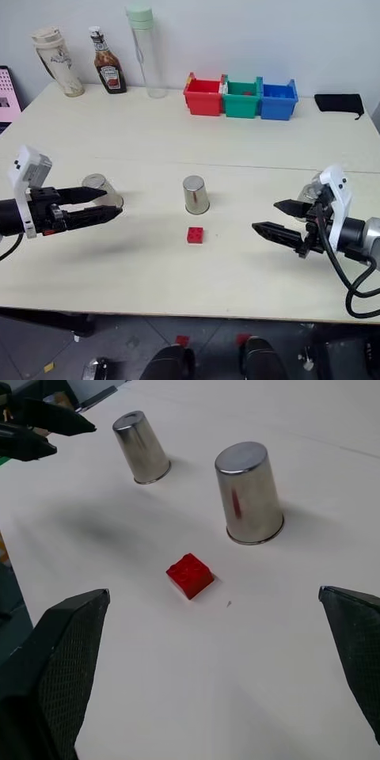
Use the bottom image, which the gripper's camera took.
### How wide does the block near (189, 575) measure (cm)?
Around 3.1 centimeters

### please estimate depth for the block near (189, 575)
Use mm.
Around 273 millimeters

